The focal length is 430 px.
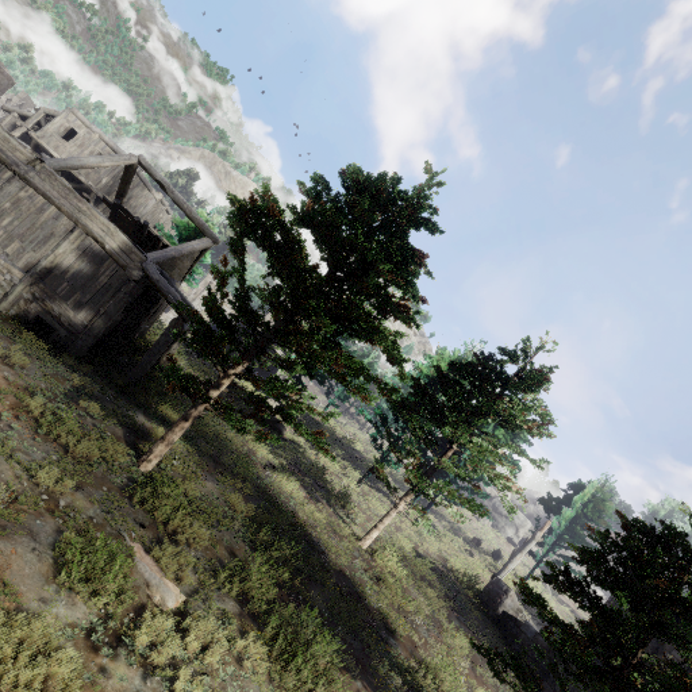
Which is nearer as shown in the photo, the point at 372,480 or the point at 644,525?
the point at 644,525

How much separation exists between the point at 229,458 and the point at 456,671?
9.52 metres

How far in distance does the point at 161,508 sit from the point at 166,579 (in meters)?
1.76

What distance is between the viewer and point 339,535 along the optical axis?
17.1 m

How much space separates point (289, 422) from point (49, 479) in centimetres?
543

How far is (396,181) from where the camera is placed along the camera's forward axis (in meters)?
11.0

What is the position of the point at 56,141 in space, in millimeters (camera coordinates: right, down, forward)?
(-18613, -13152, 27559)

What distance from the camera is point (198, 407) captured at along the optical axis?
1133cm

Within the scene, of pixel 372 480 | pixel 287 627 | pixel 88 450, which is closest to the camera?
pixel 287 627

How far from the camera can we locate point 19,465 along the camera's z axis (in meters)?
7.98

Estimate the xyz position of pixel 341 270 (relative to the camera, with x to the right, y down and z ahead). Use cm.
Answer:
(-14, -216, 1240)

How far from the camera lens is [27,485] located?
7.65 metres

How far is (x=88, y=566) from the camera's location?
686 centimetres

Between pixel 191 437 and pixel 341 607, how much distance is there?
7.20m

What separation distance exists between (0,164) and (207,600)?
14786 millimetres

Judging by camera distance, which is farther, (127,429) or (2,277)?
(2,277)

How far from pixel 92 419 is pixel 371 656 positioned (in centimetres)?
935

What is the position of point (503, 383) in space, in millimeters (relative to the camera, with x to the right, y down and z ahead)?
(6569, 1545, 18074)

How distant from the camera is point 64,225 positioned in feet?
47.1

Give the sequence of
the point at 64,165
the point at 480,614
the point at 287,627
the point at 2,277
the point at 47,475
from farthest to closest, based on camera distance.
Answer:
the point at 480,614
the point at 64,165
the point at 2,277
the point at 287,627
the point at 47,475

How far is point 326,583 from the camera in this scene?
12847 millimetres

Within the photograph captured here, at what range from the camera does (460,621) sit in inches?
692
